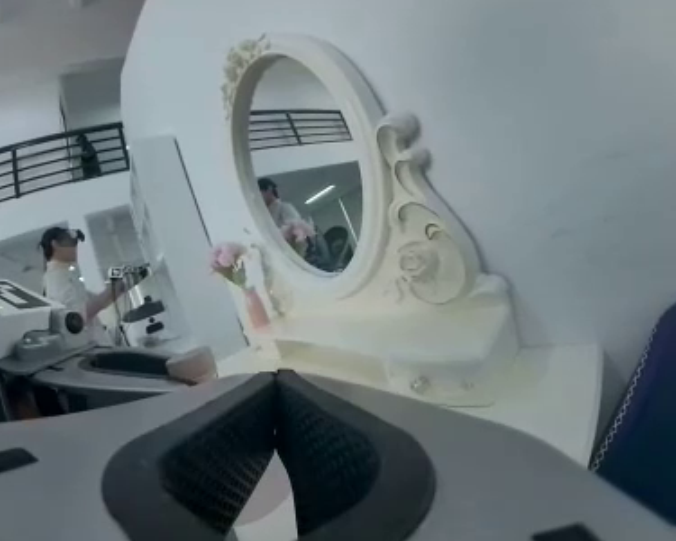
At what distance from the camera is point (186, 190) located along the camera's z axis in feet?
3.94

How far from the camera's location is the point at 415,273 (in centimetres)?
45.6

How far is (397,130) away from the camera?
403 millimetres

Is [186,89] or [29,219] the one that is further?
[29,219]

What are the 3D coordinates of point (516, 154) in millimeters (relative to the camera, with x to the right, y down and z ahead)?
(253, -151, 340)

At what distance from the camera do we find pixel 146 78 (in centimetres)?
129.4

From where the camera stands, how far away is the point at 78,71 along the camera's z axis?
2.12m

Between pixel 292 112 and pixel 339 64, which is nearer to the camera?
pixel 339 64

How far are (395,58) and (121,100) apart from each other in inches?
141.31

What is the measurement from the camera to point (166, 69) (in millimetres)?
1012

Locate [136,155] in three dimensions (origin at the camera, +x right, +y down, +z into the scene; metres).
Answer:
(-0.999, -0.571, 1.052)

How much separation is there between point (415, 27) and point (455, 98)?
13.2 centimetres

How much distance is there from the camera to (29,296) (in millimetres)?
128

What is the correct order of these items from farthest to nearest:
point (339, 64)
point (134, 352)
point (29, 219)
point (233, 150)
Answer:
point (29, 219), point (233, 150), point (339, 64), point (134, 352)

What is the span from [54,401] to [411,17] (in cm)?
60.1

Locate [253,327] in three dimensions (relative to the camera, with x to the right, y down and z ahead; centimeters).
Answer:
(-26.4, 18.6, 83.8)

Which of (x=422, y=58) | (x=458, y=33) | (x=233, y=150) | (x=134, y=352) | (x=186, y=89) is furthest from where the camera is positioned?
(x=186, y=89)

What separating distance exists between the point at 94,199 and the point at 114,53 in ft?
8.17

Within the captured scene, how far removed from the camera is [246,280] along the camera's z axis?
0.82m

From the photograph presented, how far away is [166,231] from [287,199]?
789 millimetres

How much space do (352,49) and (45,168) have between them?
150.90 inches

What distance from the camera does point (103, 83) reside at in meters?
2.42

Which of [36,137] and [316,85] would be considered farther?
[36,137]
